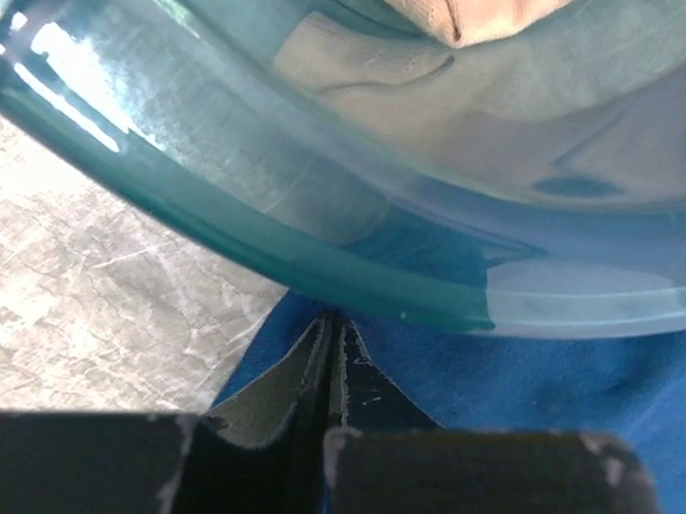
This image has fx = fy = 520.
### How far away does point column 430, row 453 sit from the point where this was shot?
32mm or so.

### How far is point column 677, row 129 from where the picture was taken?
Its depth is about 139mm.

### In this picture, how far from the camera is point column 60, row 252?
Maybe 133mm.

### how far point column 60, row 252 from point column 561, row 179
That's roughly 133mm.

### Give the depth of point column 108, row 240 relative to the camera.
Approximately 133mm.

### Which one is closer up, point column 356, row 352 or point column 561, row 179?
It's point column 356, row 352.

